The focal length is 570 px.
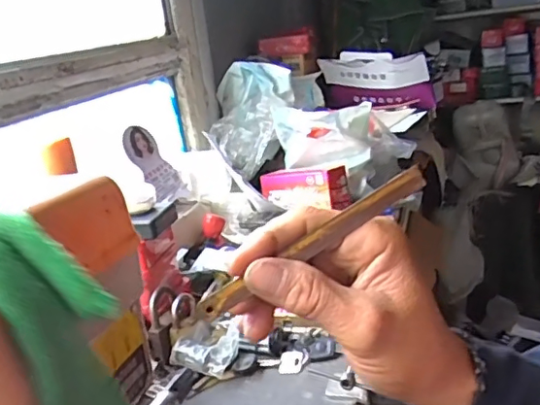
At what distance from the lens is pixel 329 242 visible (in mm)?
290

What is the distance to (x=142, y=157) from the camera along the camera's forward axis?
2.942 feet

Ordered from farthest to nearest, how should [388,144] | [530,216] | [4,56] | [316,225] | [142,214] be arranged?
[530,216]
[4,56]
[388,144]
[142,214]
[316,225]

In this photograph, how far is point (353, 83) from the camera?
126.0 cm

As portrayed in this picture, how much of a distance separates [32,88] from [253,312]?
521 millimetres

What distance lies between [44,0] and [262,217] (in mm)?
576

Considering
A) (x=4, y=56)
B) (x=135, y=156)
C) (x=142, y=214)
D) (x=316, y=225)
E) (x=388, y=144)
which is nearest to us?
(x=316, y=225)

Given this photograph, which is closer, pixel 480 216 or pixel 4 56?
pixel 4 56

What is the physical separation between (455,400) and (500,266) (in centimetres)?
148.6

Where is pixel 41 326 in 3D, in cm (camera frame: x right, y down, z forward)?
(-9.0, 4.9, 22.9)

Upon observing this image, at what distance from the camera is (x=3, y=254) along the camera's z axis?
0.751ft

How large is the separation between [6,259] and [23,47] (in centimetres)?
98.8

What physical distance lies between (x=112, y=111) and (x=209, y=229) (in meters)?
0.277

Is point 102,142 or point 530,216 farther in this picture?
point 530,216

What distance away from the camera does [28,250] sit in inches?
9.18

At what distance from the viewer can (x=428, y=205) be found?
140.3cm

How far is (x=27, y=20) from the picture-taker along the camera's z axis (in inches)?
41.61

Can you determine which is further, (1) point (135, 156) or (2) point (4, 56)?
(2) point (4, 56)

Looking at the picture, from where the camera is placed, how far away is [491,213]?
165.7 centimetres

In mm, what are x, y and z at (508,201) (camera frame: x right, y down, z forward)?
(690, -3, 1639)

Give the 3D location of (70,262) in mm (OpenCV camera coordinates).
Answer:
(-80, 24, 232)

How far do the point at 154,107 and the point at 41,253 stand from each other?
2.724 feet

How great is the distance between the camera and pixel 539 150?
1.669m
